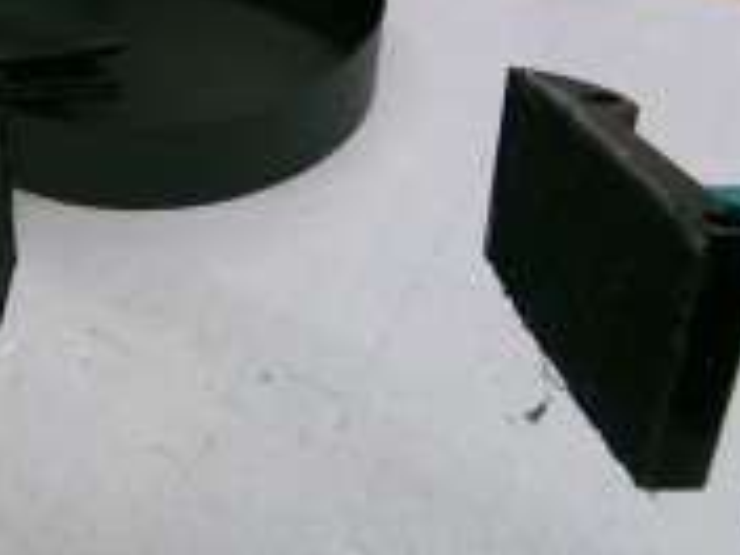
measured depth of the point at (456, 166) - 0.28 meters
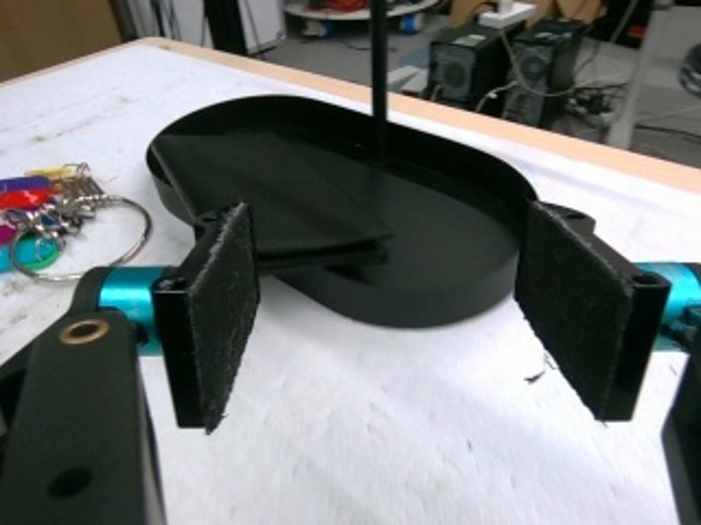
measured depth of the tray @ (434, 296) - 0.23 meters
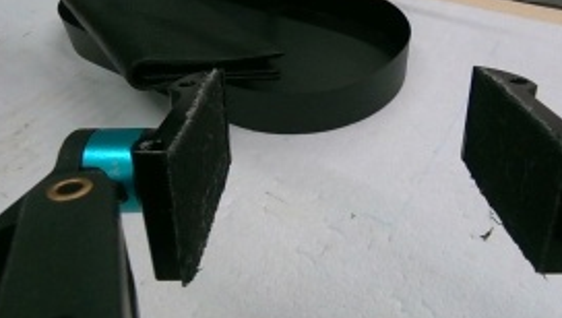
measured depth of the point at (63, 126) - 0.29 meters
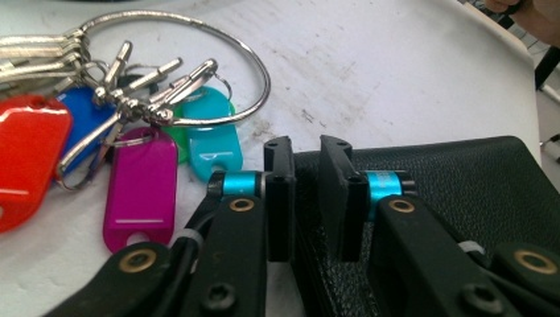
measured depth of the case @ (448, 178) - 0.15 meters
